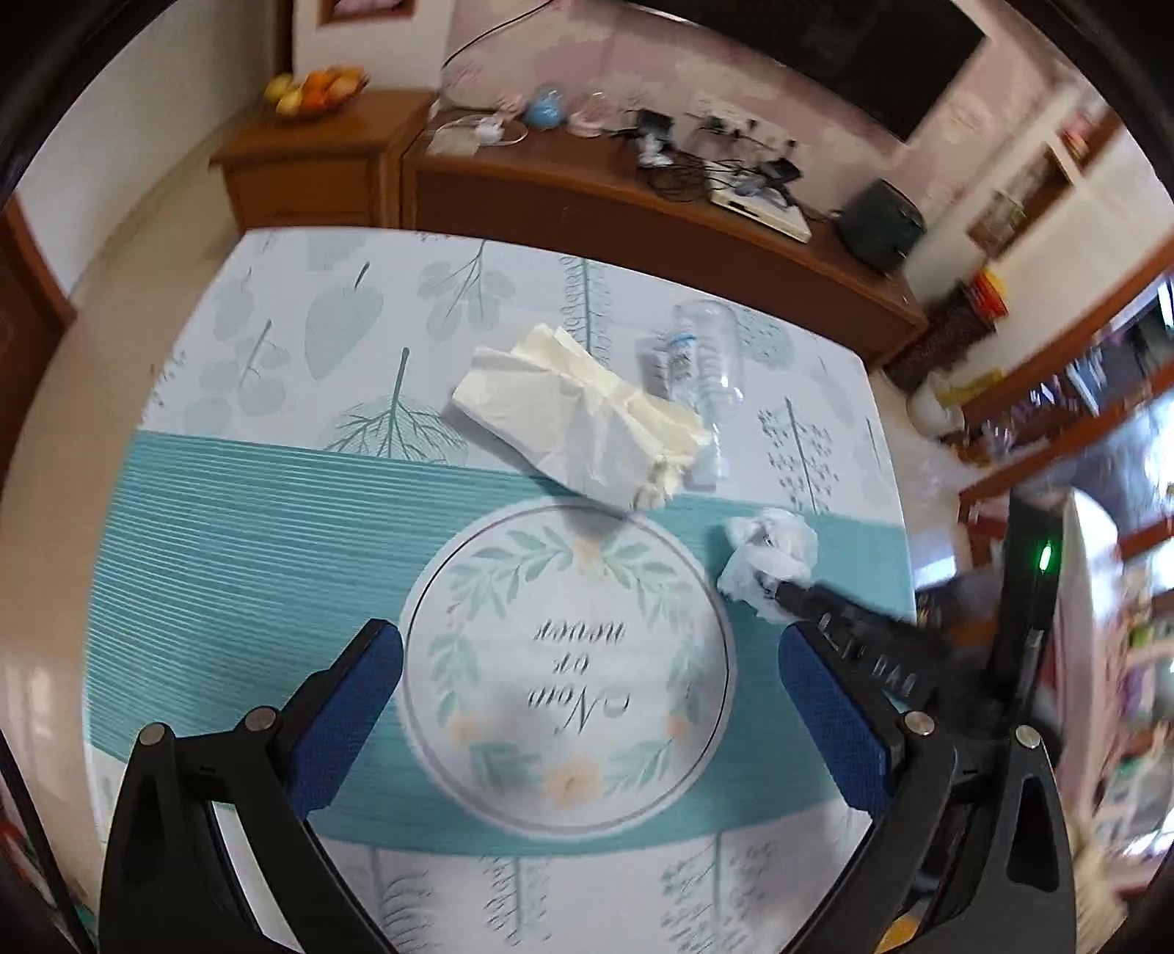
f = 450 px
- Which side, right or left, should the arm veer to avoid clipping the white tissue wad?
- left
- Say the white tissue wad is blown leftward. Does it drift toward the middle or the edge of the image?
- the middle
